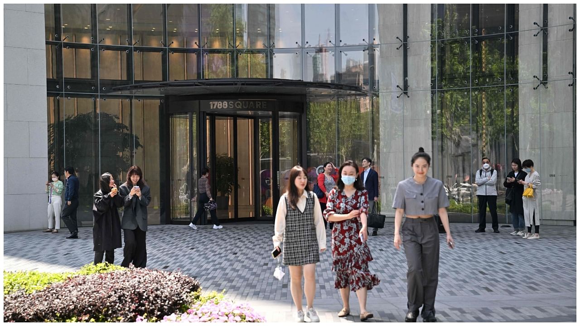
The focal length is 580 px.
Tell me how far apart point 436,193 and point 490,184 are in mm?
9126

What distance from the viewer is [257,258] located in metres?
11.2

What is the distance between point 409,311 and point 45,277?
14.5 feet

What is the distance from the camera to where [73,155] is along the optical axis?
1753 centimetres

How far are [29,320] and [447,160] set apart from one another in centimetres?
1461

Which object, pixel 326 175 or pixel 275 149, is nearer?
pixel 326 175

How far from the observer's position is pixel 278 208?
6.62 metres

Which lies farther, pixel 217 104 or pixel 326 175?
pixel 217 104

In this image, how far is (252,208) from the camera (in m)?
18.4

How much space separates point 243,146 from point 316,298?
1085 cm

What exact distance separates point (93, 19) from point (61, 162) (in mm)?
4490

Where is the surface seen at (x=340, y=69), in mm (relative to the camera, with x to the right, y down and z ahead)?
(1658, -3044, 18875)

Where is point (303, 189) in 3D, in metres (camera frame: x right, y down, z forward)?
(0.16, 0.30, 6.76)

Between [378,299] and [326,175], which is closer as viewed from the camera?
[378,299]

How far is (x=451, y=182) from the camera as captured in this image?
18.1 metres

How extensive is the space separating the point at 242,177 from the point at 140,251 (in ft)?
31.1

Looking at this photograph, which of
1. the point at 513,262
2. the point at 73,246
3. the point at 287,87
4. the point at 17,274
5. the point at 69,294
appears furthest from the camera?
the point at 287,87

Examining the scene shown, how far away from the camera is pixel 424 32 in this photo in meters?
18.3

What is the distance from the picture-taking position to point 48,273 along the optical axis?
25.2ft

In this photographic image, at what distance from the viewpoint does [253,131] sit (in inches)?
725

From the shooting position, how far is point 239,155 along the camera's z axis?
18.3m

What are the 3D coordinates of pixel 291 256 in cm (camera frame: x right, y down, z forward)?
(1, 106, 659)

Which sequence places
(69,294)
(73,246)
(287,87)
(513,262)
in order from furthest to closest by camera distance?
(287,87) → (73,246) → (513,262) → (69,294)
